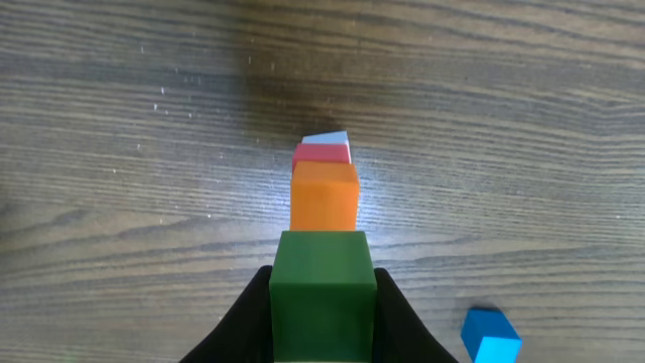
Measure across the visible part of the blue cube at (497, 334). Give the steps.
Actual size ≈ 3.7 cm
Endpoints: (461, 334), (518, 334)
Size in the image = 518 - 461 = 57 px
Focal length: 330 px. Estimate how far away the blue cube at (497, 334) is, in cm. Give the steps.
Distance = focal length * actual size / size in the image = 330 * 3.7 / 57 = 21.4 cm
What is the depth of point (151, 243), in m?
0.22
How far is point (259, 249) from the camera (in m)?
0.22
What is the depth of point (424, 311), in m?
0.23
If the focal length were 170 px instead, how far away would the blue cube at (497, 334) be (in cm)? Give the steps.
Distance = focal length * actual size / size in the image = 170 * 3.7 / 57 = 11.0 cm
